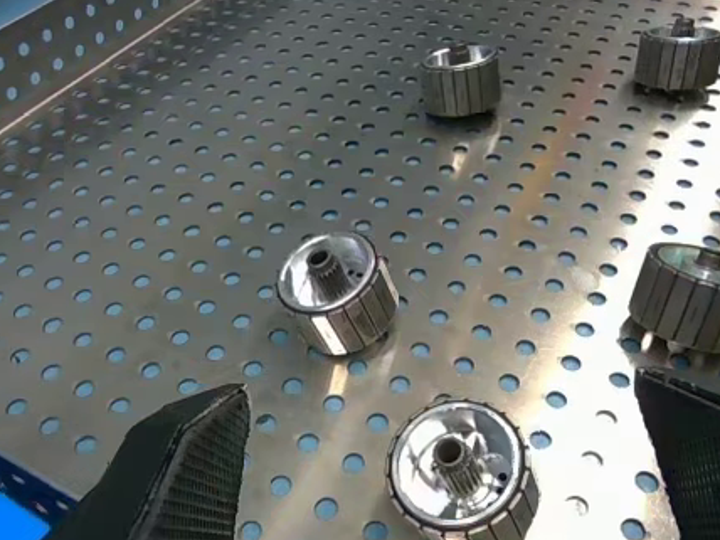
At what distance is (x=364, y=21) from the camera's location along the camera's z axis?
42.5 cm

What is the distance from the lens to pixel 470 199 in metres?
0.294

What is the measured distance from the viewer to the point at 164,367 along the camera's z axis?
242 millimetres

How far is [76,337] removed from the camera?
257 millimetres

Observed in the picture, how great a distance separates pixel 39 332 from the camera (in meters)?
0.261

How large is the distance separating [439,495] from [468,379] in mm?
58

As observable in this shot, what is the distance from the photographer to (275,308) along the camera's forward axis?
257mm

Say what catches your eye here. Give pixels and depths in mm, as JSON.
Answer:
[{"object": "roller", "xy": [461, 480], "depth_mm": 168}]

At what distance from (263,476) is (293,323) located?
6.5 centimetres

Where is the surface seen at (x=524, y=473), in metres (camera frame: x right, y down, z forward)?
(0.044, 0.054, 0.173)

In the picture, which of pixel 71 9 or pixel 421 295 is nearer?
pixel 421 295

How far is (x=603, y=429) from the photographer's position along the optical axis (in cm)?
20.4

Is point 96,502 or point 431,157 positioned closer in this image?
point 96,502

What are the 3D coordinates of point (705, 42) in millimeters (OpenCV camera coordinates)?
(164, -108, 314)

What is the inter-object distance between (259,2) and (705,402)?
17.24 inches

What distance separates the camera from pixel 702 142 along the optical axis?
0.307 m

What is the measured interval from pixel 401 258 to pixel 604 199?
93 millimetres

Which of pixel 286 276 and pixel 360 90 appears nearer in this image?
pixel 286 276
